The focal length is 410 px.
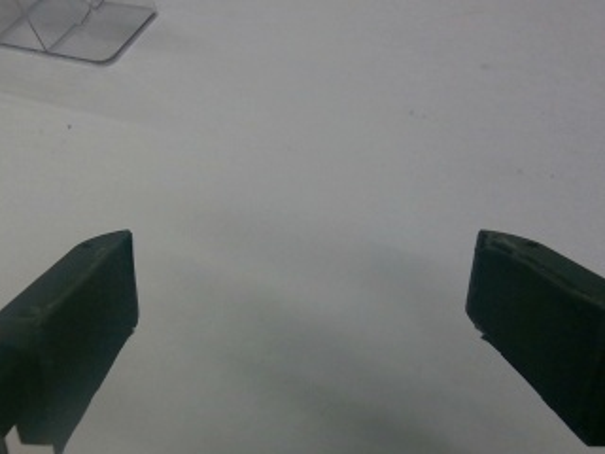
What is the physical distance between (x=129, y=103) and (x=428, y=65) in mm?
156

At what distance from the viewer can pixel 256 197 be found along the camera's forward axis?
17.0 cm

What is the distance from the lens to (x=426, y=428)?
12.4cm

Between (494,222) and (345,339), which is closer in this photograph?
(345,339)

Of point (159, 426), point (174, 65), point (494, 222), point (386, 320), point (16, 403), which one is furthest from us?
point (174, 65)

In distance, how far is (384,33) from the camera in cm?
23.4

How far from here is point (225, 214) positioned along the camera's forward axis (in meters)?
0.165

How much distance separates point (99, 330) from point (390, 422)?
0.090 meters

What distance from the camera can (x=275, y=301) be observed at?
0.477ft

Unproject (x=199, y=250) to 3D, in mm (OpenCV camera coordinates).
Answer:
(-40, 9, 156)

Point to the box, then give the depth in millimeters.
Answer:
[53,23], 246 millimeters

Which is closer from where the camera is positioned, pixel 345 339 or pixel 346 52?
pixel 345 339

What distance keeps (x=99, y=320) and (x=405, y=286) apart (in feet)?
0.345

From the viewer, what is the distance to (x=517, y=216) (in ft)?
0.547

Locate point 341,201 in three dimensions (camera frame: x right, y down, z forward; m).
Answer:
(0.015, -0.010, 0.170)

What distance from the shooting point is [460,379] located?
13.2cm

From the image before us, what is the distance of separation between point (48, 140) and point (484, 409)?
0.212m

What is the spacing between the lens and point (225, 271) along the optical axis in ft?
0.497
